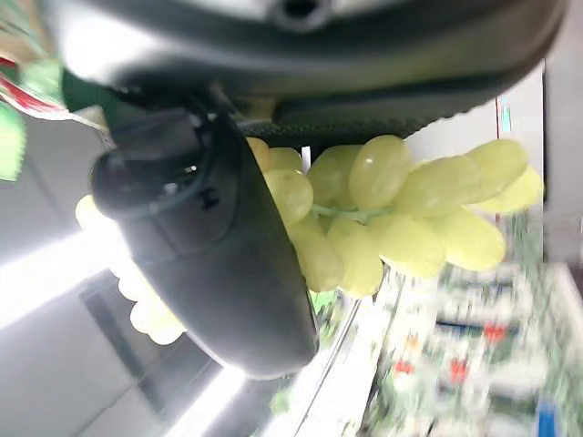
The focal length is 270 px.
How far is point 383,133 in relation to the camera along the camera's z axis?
8.9 centimetres

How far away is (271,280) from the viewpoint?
2.77 inches

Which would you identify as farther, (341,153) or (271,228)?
(341,153)

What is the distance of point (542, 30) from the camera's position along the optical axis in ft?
0.142

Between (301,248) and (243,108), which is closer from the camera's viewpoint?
(243,108)

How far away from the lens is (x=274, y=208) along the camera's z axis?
0.071 meters

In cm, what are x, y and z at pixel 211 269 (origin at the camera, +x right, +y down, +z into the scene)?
(-1.8, 1.0, 6.2)

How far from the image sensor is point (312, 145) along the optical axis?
10.4cm

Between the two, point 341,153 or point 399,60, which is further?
point 341,153

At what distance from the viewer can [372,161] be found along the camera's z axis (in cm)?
9.0

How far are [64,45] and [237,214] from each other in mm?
39

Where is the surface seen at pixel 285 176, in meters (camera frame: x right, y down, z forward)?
(-0.001, -0.016, 0.090)

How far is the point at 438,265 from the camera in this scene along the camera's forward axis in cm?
9.9

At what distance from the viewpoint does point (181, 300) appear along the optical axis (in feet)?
0.217

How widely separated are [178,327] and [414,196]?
0.101m

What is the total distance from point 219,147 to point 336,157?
2.21 inches

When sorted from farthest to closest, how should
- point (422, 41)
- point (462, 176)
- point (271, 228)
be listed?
1. point (462, 176)
2. point (271, 228)
3. point (422, 41)

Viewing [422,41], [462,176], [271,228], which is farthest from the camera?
[462,176]

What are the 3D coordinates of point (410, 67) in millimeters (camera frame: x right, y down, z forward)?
(21, -27, 48)

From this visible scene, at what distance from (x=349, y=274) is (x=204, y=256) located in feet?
0.172

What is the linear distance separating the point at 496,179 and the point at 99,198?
0.395 feet

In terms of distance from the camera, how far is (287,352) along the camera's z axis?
0.085 metres
